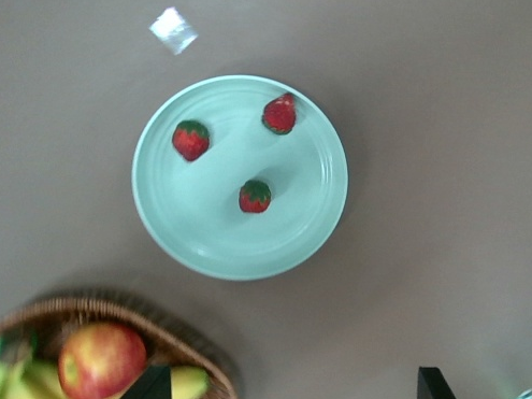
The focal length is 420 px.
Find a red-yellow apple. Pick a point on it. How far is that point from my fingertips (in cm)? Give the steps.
Where the fingertips would meet: pixel (296, 375), depth ≈ 16.4 cm
Red-yellow apple: pixel (101, 361), depth ≈ 38.2 cm
Ahead = object depth − fingertip depth = 38.2 − 16.4 = 21.8 cm
Right of the fingertips ≈ -19.4 cm
Down from the fingertips ≈ 7.1 cm
Straight-line distance = √(ahead² + right² + down²) = √(21.8² + (-19.4)² + 7.1²) = 30.0 cm
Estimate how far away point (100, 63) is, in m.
0.35
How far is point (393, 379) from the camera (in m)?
0.54
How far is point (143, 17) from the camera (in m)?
0.35
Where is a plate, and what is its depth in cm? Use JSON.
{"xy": [207, 240], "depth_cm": 41.9}
